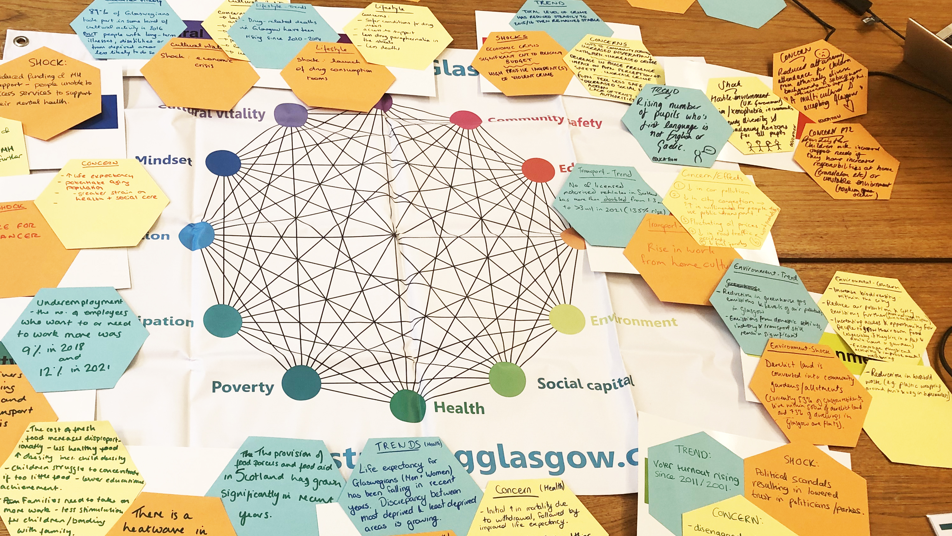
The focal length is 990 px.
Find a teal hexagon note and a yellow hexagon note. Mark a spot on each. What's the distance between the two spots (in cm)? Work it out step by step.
Teal hexagon note: at (409, 489), depth ≈ 115.2 cm
Yellow hexagon note: at (65, 485), depth ≈ 111.3 cm
Difference across the image ≈ 38.7 cm
Depth difference = 115.2 − 111.3 = 3.9 cm
Distance = √(difference across the image² + depth difference²) = √(38.7² + 3.9²) = 38.9 cm
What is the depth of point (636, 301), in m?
1.341
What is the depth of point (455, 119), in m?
1.470
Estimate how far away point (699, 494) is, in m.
1.188
